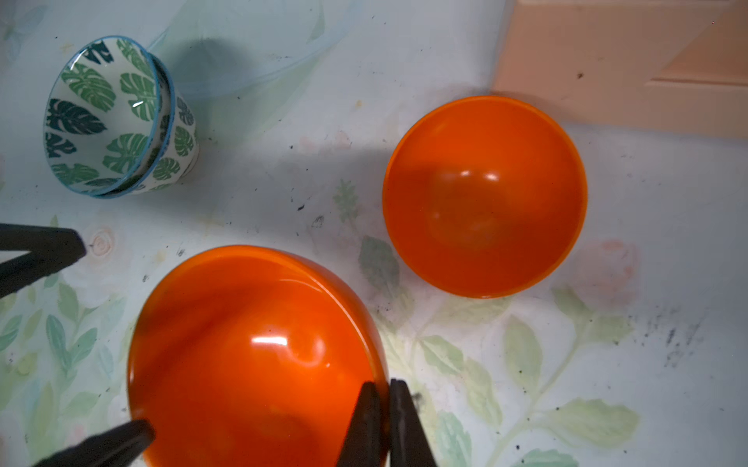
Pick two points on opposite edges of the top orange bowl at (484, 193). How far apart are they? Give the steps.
Physical size: about 11.4 cm
Opposite edges: (383, 196), (586, 196)
Size in the image = 586 - 383 = 203 px
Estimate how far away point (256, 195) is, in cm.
25.3
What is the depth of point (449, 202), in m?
0.20
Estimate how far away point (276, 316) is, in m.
0.13
